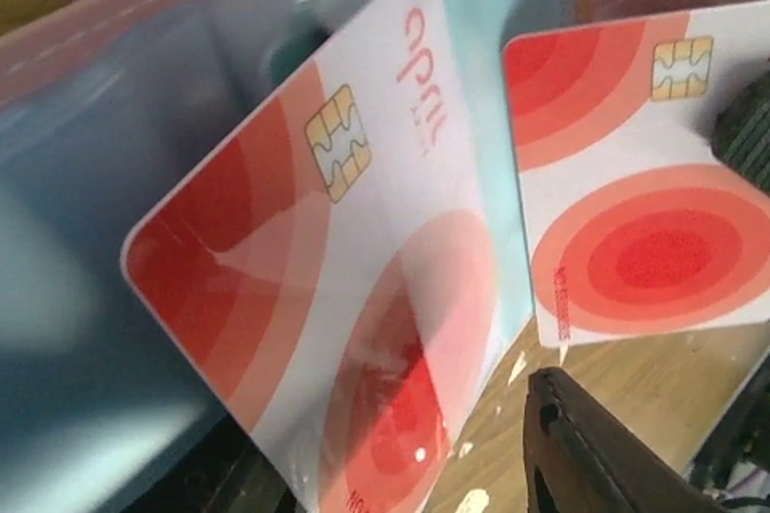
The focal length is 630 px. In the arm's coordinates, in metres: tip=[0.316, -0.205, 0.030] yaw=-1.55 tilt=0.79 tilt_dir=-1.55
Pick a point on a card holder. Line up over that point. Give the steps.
Card holder: at (45, 140)
Spot straight below the gripper: (407, 401)
Gap right in the image ≈ -0.037 m
Gap up in the image ≈ 0.052 m
Image right, in the arm's axes = (cos(yaw), sin(yaw)) = (cos(-1.55), sin(-1.55)) = (0.021, -1.000)
Image up, in the arm's axes = (-sin(yaw), cos(yaw)) = (1.000, 0.021)
Move = gap right · image right + gap up · image up = -0.037 · (0.021, -1.000) + 0.052 · (1.000, 0.021) = (0.051, 0.038) m
Goal = tip + move = (0.316, -0.205) + (0.051, 0.038) = (0.367, -0.167) m
Distance to move = √(0.051² + 0.038²) = 0.064 m
Lined up before the move (within 0.02 m)? 0.064 ≥ 0.02, so no
